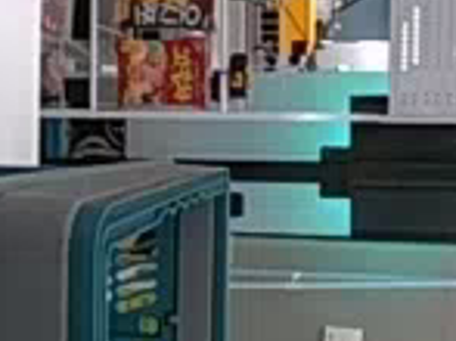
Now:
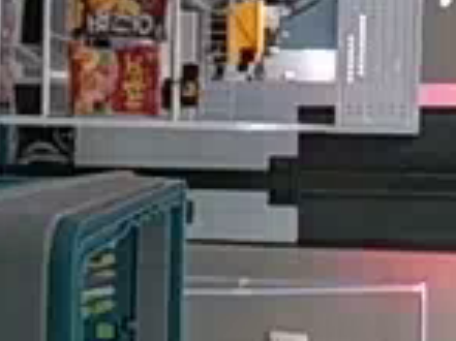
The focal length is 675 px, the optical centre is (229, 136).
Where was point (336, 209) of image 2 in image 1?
[392, 200]
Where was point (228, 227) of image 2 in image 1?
[279, 220]
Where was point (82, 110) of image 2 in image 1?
[130, 102]
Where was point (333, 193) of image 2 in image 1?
[388, 185]
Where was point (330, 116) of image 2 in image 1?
[383, 105]
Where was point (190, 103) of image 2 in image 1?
[239, 94]
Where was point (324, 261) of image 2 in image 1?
[378, 255]
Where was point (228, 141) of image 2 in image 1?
[279, 132]
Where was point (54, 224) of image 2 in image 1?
[75, 210]
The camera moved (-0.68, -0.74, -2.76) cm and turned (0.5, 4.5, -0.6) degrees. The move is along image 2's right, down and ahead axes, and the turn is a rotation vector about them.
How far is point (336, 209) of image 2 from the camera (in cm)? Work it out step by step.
In image 1: (392, 200)
Lens distortion: small
Corrected for the turn = (392, 200) rotated by (-0.5, -4.5, 0.6) degrees = (336, 206)
Parallax in y = 206 − 209 = -3 px, too small to triangulate
Depth by eye ≈ 156.9 cm
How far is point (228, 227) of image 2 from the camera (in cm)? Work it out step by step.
In image 1: (279, 220)
Lens distortion: small
Corrected for the turn = (279, 220) rotated by (-0.5, -4.5, 0.6) degrees = (225, 226)
Parallax in x = 225 − 228 = -3 px, too small to triangulate
Depth by eye ≈ 230.1 cm
